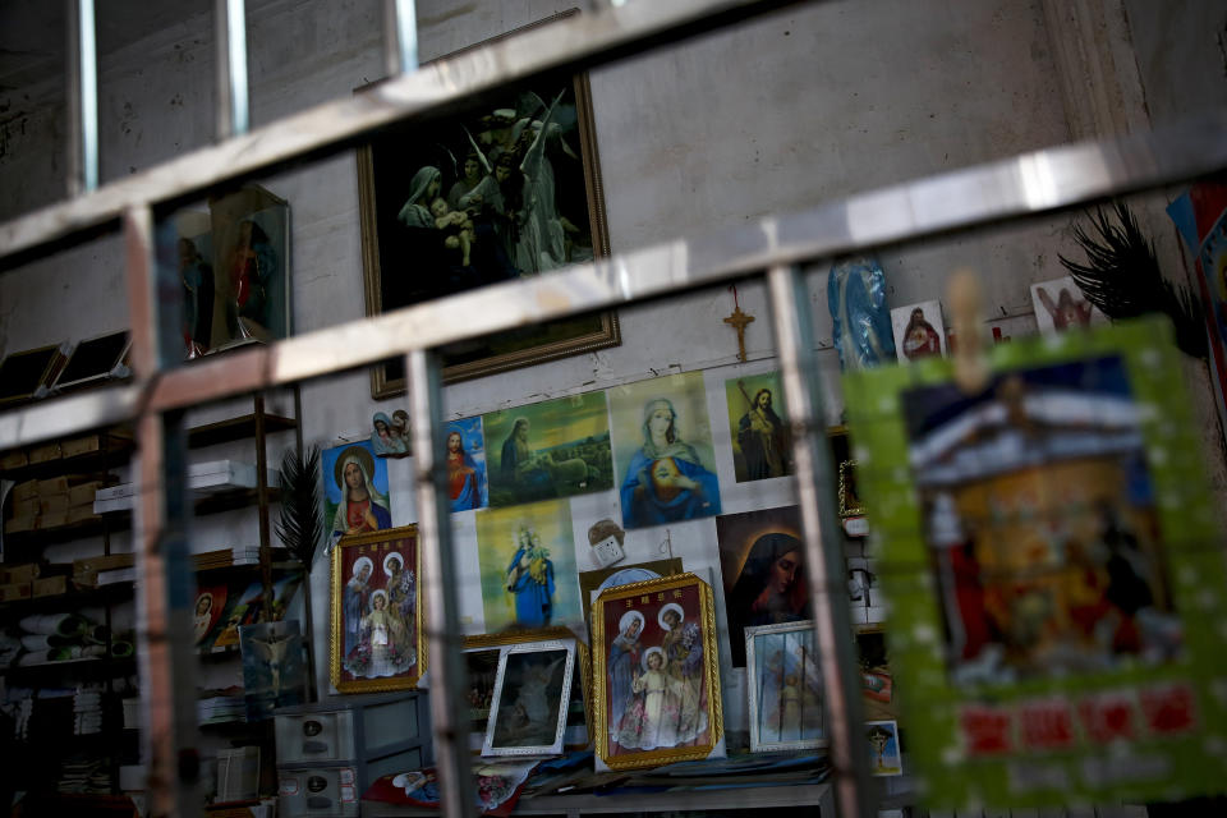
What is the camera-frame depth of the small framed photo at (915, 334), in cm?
345.9
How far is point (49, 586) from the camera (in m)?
4.840
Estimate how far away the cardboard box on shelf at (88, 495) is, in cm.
484.8
